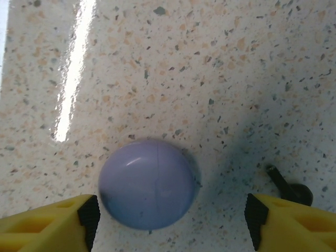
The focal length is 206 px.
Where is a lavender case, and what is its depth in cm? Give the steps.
Position in the image: (148, 178)
Edge pixels: (104, 206), (189, 164)
Apparent size = √((189 − 104)² + (206 − 164)²) = 95 px
True size ≈ 4.9 cm
Depth = focal length × true size ÷ apparent size = 206 × 4.9 ÷ 95 = 10.6 cm
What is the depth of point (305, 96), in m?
0.105
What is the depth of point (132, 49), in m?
0.096
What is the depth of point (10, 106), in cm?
10.2
